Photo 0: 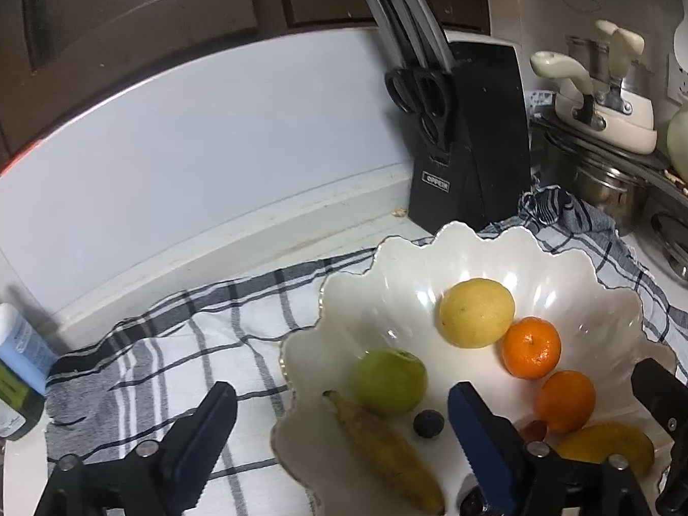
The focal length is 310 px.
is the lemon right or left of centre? right
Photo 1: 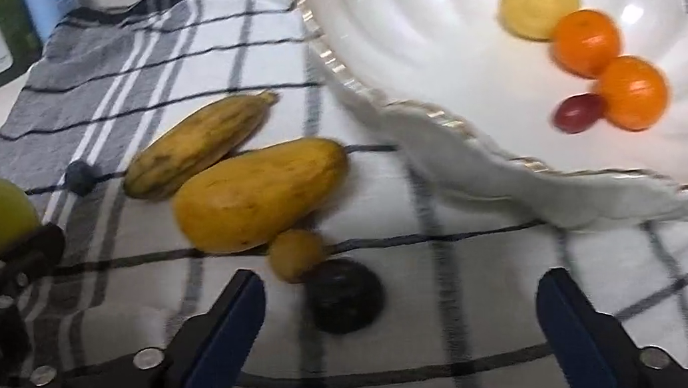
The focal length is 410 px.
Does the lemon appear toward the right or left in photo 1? right
